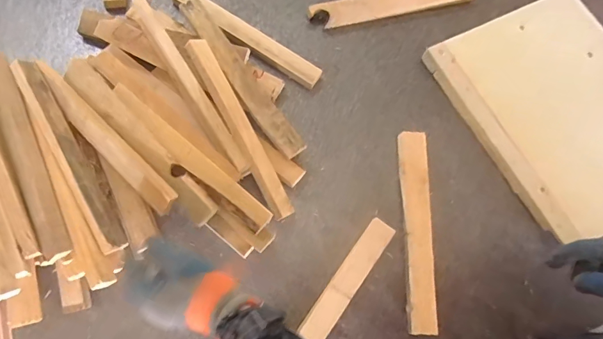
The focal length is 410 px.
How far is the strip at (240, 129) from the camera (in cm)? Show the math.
Endpoints: (194, 40), (286, 216)
Real span ≈ 28.7 cm
Span in pixels = √((286 - 194)² + (216 - 40)²) = 199 px
Distance = focal length × real span / span in pixels = 410 × 28.7 / 199 = 59.1 cm
